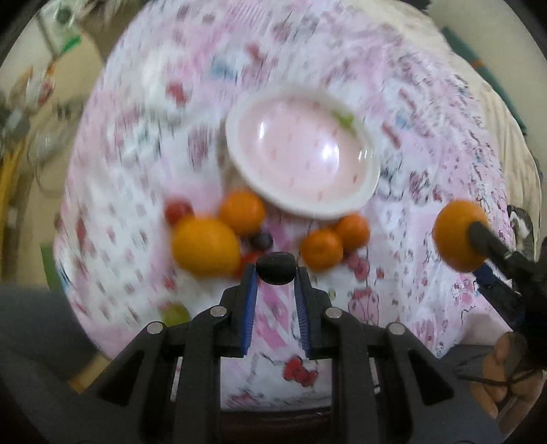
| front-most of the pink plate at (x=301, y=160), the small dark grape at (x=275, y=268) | the small dark grape |
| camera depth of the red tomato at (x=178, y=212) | 19 cm |
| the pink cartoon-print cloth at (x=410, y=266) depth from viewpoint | 24 cm |
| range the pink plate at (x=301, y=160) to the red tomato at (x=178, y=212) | 16 cm |
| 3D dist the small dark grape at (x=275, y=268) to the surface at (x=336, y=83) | 34 cm |
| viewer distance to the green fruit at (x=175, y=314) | 17 cm |
